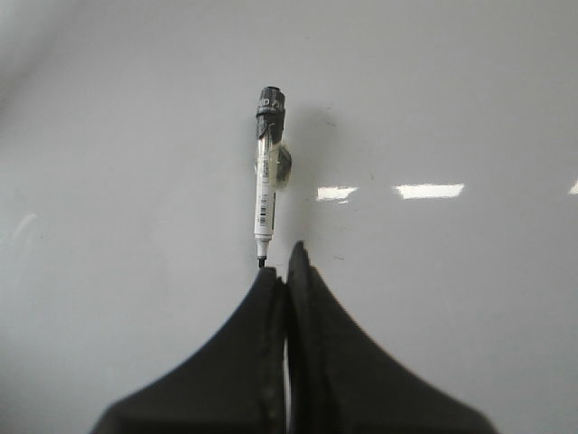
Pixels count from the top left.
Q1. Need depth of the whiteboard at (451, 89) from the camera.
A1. approx. 36.3 cm

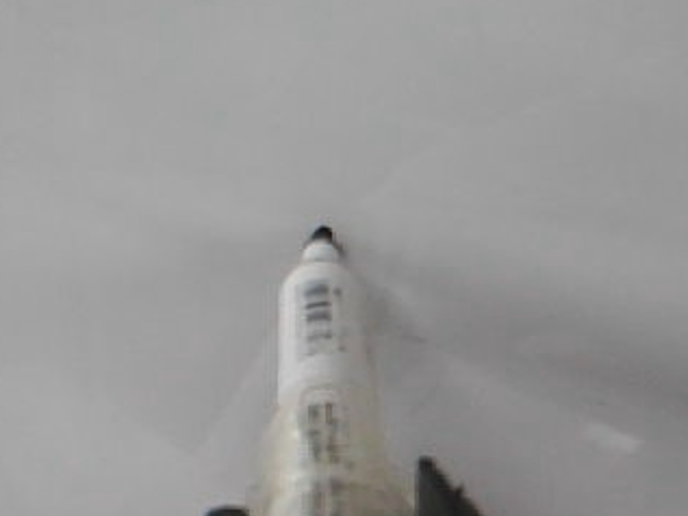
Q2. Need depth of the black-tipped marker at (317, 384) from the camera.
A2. approx. 14.1 cm

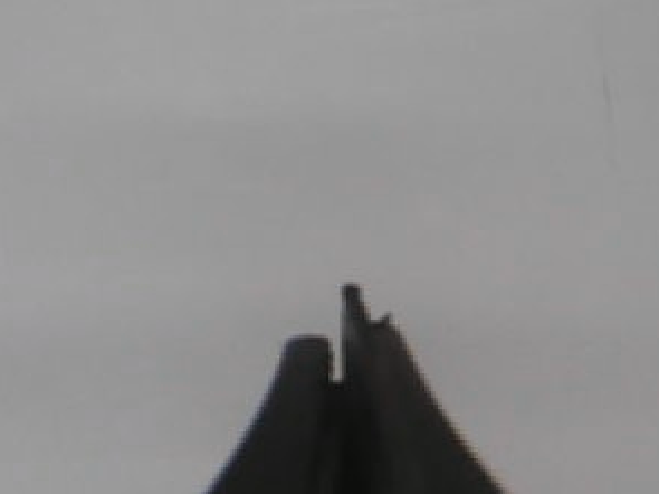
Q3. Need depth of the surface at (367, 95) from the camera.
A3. approx. 33.2 cm

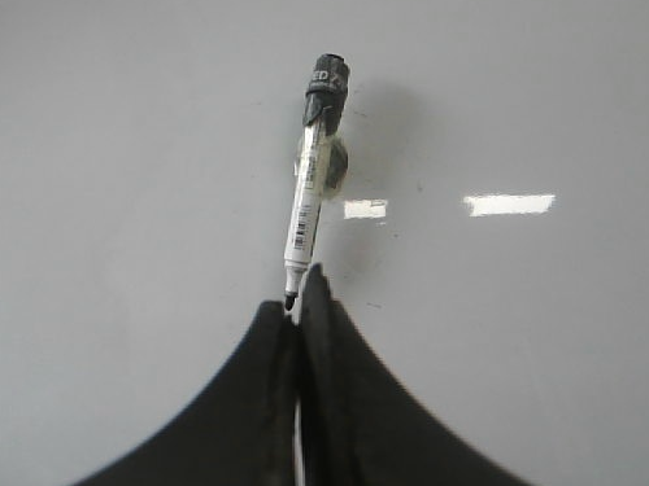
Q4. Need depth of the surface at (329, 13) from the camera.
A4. approx. 36.3 cm

